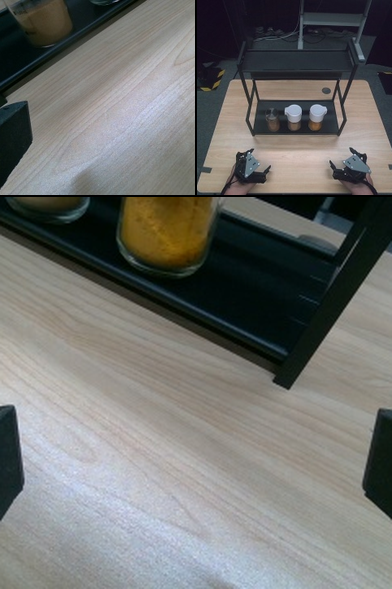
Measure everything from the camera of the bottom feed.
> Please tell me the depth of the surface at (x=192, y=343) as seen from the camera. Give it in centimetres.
About 16.9 cm
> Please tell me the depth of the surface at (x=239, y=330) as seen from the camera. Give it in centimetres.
About 16.6 cm
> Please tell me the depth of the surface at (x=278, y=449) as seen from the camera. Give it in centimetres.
About 13.6 cm
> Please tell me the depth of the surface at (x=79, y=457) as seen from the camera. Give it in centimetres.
About 10.9 cm
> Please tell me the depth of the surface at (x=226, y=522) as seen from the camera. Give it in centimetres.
About 10.8 cm
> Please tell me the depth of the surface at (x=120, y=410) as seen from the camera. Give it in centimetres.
About 12.7 cm
